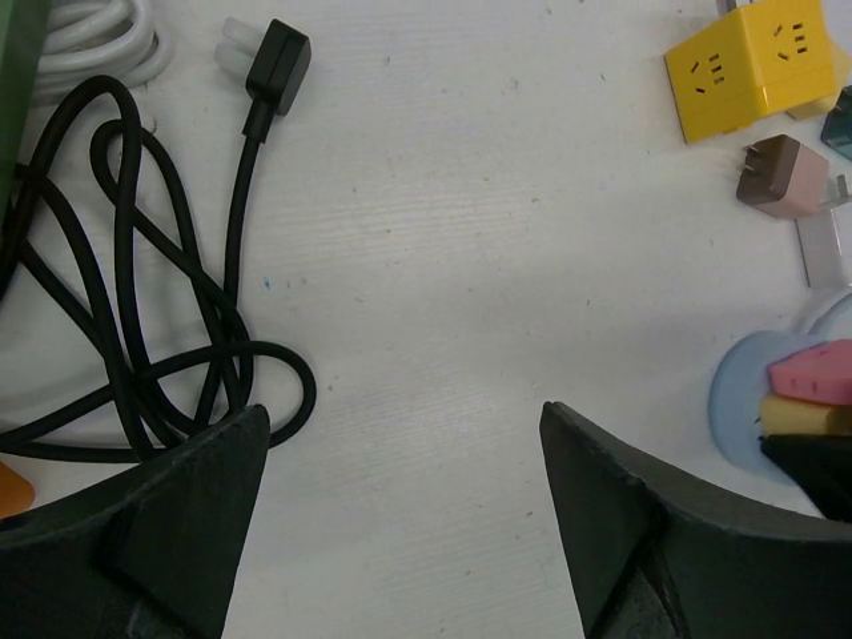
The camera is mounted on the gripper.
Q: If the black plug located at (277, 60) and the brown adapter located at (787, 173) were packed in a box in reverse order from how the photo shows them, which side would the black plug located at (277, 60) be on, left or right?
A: Right
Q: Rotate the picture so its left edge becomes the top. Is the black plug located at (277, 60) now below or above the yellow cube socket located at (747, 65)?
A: Above
